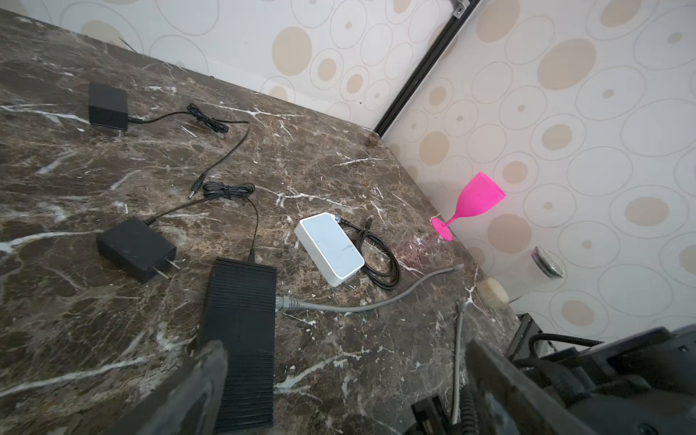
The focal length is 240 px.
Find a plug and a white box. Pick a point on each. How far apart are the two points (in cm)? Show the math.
Plug: at (131, 245), depth ≈ 22.1 cm
White box: at (334, 254), depth ≈ 35.8 cm
Difference in the image plane ≈ 18.1 cm
Depth difference = 35.8 - 22.1 = 13.7 cm
Total distance = sqrt(difference in the image plane^2 + depth difference^2) = sqrt(18.1^2 + 13.7^2) = 22.7 cm
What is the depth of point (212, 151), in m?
0.381
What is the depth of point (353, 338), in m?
0.316
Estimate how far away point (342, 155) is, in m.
0.621
